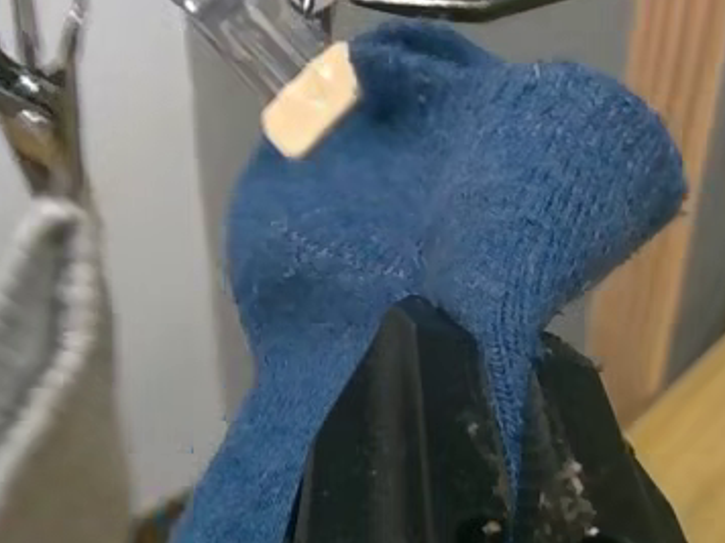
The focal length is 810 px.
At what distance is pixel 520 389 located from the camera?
76 millimetres

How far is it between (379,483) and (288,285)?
0.229ft

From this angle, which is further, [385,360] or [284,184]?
[284,184]

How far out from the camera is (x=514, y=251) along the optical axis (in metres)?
0.08

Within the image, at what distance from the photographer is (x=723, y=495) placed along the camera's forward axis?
0.38 metres

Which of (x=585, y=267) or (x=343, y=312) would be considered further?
(x=343, y=312)

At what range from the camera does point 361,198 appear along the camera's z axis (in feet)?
0.44

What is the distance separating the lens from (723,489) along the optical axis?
15.15 inches

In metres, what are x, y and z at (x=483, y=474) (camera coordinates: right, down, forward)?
(0.010, 0.017, 0.066)

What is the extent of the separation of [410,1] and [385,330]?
9.6 cm

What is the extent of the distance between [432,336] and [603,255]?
0.03m

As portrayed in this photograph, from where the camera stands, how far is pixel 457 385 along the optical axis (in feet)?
0.24

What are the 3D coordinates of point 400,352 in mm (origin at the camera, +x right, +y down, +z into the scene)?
(3, 8, 75)

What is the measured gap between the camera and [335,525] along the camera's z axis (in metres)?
0.07

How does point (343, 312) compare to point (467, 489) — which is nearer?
point (467, 489)

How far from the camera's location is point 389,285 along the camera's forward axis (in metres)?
0.12
